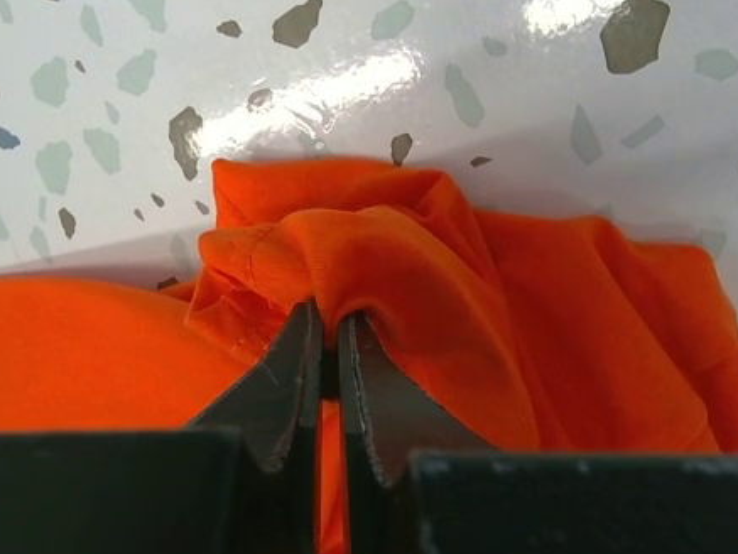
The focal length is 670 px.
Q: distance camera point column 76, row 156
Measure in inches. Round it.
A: 10
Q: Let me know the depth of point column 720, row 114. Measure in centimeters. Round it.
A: 16
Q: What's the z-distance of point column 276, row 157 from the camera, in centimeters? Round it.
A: 21
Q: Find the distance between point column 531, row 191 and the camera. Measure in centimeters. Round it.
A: 18
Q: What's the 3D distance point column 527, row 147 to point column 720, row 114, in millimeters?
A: 46
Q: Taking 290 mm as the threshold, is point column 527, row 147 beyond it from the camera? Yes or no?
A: no
